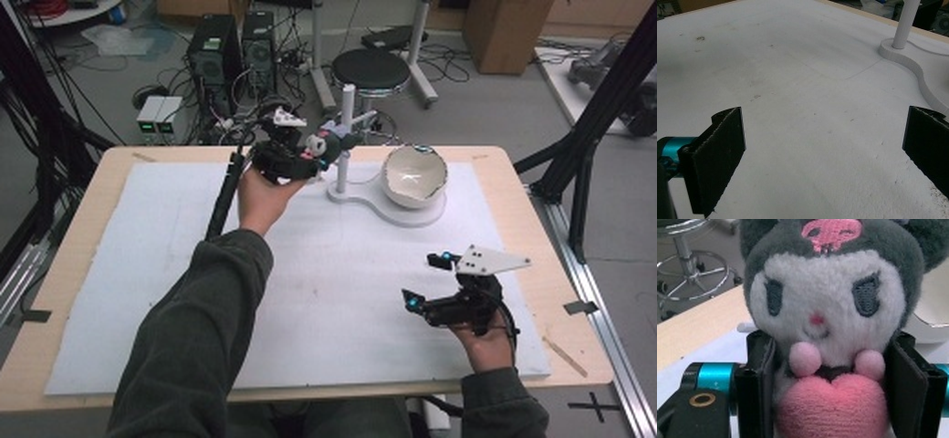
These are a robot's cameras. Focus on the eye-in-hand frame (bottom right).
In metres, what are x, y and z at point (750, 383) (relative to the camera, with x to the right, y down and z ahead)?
(-0.013, 0.014, 0.072)

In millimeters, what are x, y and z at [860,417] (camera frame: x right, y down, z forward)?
(15, 24, 77)

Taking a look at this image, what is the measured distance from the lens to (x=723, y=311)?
0.366 metres

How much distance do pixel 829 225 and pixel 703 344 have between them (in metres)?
0.271

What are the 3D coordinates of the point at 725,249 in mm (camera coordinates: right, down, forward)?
(-394, -399, 1492)

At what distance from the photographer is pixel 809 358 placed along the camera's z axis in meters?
0.084

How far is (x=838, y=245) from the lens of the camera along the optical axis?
0.082 meters

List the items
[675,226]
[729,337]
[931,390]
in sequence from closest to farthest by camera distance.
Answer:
[931,390], [729,337], [675,226]

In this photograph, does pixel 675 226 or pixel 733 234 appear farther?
pixel 733 234

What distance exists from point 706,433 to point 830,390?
0.117 ft

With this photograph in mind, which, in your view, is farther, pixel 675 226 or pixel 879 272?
pixel 675 226

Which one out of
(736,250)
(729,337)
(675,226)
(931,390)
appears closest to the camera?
(931,390)

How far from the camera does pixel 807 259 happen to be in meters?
0.082

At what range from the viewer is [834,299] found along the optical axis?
82 millimetres

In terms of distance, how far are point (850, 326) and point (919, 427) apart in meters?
0.032

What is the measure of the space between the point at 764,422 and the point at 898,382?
40 mm

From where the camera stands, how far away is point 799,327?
0.086 m

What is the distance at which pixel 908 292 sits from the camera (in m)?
0.087

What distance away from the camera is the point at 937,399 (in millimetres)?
73

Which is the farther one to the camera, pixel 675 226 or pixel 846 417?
pixel 675 226

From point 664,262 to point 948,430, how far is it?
1209 millimetres

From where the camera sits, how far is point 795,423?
0.258ft

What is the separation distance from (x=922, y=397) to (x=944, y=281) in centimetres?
28.7
